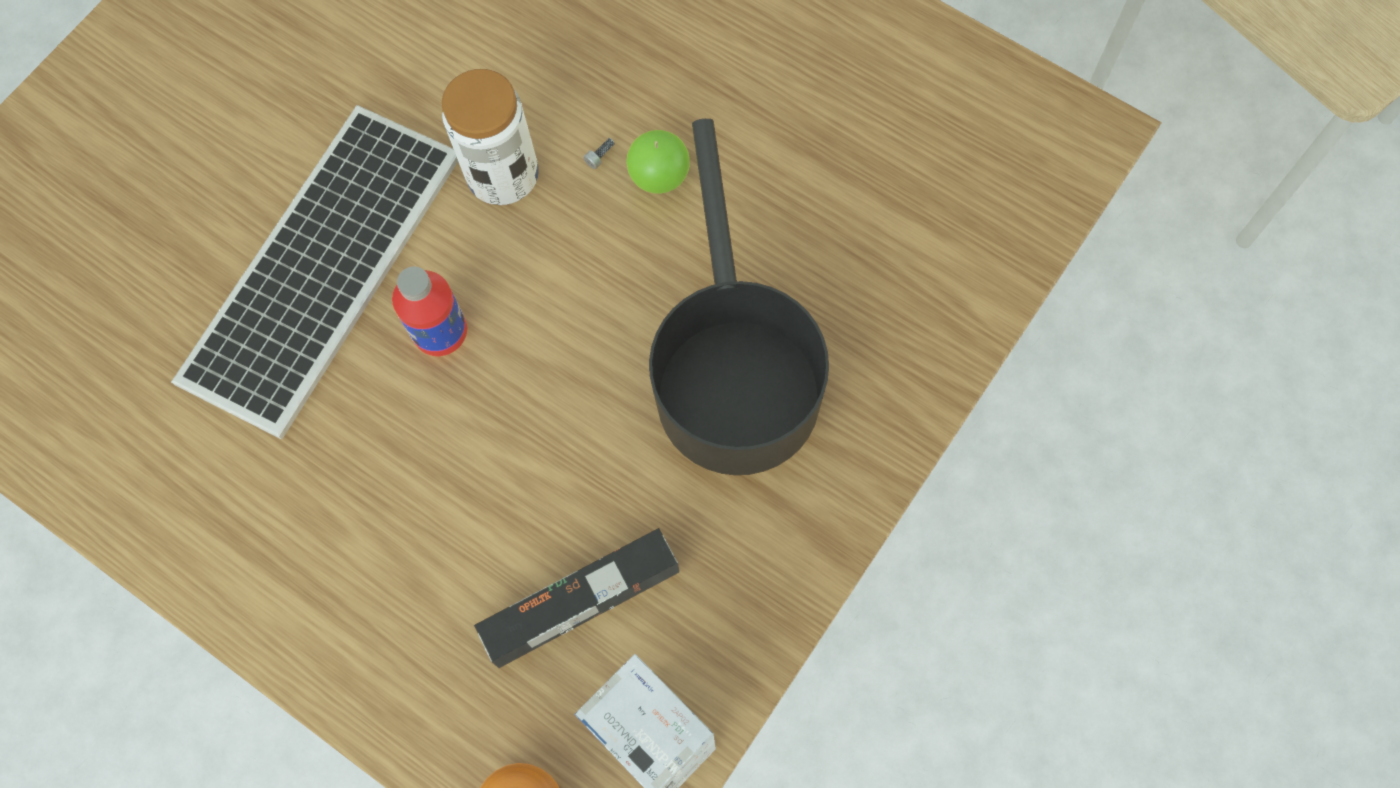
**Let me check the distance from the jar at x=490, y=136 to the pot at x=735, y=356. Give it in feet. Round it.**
1 foot

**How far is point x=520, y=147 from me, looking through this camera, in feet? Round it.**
4 feet

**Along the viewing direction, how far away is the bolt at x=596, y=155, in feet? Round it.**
5 feet

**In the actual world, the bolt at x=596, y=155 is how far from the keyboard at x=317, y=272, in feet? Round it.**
1 foot

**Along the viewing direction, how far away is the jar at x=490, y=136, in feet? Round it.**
4 feet

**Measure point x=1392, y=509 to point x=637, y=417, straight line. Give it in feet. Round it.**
5 feet

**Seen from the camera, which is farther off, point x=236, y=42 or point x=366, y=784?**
point x=366, y=784

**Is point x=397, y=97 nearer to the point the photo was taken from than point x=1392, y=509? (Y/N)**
Y

